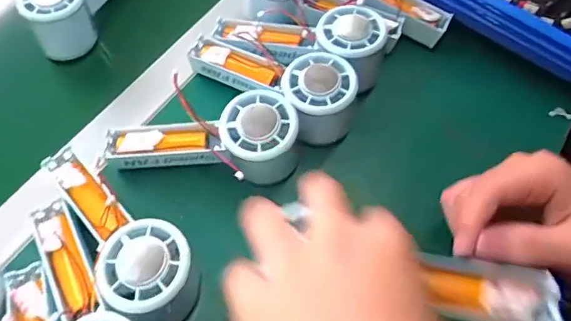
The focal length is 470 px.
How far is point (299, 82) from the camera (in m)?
0.37
